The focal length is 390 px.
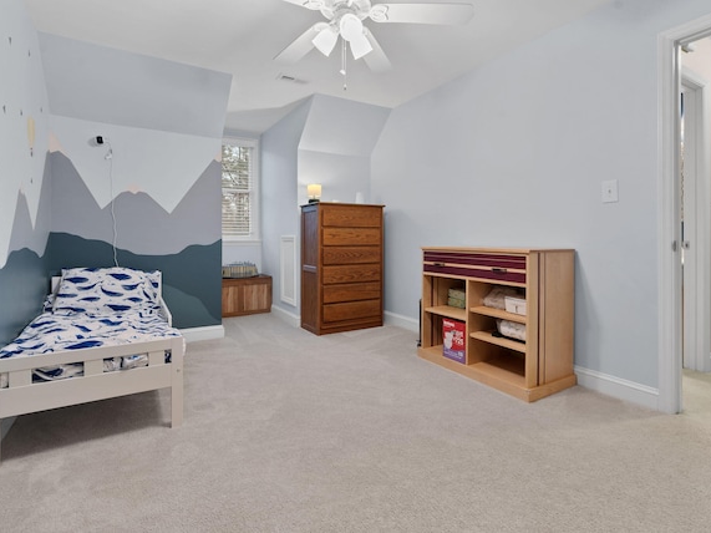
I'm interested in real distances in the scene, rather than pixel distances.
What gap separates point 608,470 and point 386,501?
3.07 ft

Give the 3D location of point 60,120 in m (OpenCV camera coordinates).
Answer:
(-2.37, -1.18, 3.13)

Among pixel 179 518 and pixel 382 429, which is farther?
pixel 382 429

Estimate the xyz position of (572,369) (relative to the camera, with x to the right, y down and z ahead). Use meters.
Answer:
(1.41, 0.67, 2.56)

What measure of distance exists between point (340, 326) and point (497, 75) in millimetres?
2596

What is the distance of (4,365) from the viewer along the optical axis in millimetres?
1639

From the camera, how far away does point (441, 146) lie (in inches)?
141

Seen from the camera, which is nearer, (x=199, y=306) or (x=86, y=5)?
(x=86, y=5)

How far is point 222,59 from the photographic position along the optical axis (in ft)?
9.95

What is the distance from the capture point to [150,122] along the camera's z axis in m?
3.43

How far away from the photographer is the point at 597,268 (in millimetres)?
2437

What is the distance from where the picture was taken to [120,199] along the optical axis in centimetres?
338

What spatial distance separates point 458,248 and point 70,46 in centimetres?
312

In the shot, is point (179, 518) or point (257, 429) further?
point (257, 429)

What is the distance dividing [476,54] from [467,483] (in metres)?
2.87

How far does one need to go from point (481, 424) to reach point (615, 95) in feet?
6.69

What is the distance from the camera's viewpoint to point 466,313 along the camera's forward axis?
273cm

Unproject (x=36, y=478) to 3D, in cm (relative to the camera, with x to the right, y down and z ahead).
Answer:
(-126, 84, 154)

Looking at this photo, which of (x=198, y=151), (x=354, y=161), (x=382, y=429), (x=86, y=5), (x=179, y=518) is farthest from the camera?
(x=354, y=161)

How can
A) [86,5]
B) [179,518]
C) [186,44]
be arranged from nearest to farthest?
[179,518] < [86,5] < [186,44]

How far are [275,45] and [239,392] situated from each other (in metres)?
2.41

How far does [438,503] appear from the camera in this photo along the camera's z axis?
55.4 inches

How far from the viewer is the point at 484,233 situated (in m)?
3.19
